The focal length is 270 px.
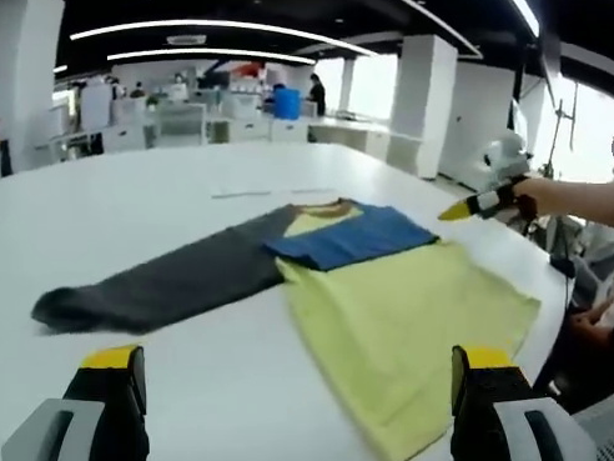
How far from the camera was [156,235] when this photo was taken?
361mm

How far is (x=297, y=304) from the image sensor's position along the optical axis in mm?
273

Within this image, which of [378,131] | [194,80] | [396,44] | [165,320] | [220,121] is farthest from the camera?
[194,80]

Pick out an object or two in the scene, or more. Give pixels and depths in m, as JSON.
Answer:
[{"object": "brown collar", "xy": [323, 211], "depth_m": 0.479}, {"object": "T-shirt", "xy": [412, 319], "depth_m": 0.272}, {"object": "white worktop", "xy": [200, 369], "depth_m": 0.190}, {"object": "blue sleeve", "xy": [368, 237], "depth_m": 0.410}, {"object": "dark grey sleeve", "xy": [162, 287], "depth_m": 0.261}]

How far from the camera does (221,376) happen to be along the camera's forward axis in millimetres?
188

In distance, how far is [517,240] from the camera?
0.54 metres

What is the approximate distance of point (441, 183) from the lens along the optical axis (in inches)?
165.52

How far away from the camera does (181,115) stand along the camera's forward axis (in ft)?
6.43

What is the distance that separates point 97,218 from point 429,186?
2.991 feet

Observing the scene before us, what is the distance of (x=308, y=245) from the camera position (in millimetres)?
367

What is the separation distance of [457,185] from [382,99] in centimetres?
230.3

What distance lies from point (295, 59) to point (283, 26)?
1646mm

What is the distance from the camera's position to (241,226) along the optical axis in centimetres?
39.6

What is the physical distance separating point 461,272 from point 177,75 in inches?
266.90

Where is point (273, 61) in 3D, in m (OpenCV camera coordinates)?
(-0.795, -4.256, 5.690)

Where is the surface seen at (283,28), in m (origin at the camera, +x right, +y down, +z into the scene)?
(-0.414, -3.993, 4.105)

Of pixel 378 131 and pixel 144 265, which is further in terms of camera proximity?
pixel 378 131

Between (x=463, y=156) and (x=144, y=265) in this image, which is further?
(x=463, y=156)
